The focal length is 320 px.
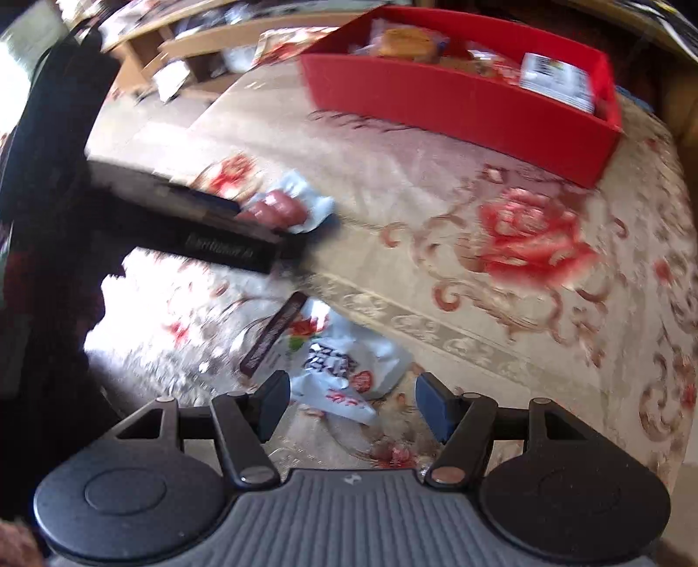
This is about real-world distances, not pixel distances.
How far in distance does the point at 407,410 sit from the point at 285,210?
6.17 inches

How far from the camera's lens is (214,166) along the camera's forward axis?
0.928 ft

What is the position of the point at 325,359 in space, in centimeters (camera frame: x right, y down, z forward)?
(-1.5, 3.3, 18.4)

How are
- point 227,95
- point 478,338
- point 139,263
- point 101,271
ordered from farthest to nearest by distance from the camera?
1. point 227,95
2. point 139,263
3. point 478,338
4. point 101,271

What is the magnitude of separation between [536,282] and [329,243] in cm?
14.4

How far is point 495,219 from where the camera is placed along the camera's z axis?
209mm

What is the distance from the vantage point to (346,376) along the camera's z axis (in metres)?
0.178

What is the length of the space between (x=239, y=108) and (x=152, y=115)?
3.464ft

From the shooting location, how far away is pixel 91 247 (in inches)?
4.15

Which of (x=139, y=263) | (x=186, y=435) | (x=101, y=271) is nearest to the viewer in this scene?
(x=186, y=435)

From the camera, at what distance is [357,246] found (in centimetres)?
22.0

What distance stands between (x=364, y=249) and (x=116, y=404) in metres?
0.238

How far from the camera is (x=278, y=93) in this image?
0.321m

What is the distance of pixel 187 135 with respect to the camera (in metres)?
0.323

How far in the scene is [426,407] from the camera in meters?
0.115

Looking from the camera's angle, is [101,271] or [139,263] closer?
[101,271]

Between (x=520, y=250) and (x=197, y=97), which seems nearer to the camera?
(x=520, y=250)

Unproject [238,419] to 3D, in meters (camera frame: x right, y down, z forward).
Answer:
(-0.030, 0.031, 0.078)

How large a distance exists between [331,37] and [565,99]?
0.231 metres

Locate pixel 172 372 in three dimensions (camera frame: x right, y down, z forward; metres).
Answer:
(-0.133, 0.052, 0.211)

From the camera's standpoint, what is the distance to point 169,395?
20.4 cm

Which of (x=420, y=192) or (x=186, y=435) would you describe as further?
(x=420, y=192)

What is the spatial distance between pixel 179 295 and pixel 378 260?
15.8 centimetres
